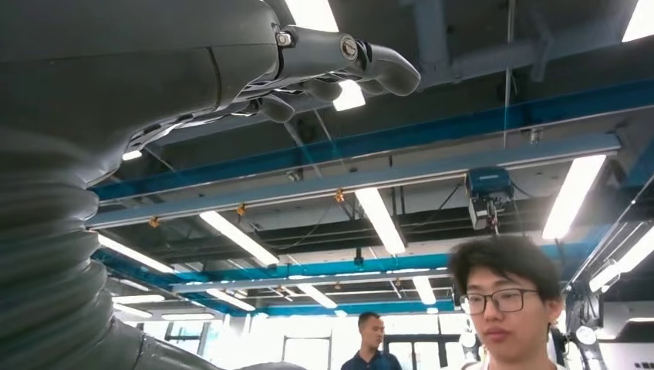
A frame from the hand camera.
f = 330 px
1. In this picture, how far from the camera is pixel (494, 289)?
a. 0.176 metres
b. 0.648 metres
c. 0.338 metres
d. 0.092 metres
b. 0.648 metres
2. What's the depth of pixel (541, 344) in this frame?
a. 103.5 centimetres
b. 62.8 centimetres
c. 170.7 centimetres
b. 62.8 centimetres
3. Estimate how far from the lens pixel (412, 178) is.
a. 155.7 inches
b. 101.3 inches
b. 101.3 inches
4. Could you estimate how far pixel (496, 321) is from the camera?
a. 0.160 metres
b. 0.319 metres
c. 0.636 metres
c. 0.636 metres
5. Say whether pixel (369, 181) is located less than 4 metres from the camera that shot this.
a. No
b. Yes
b. Yes
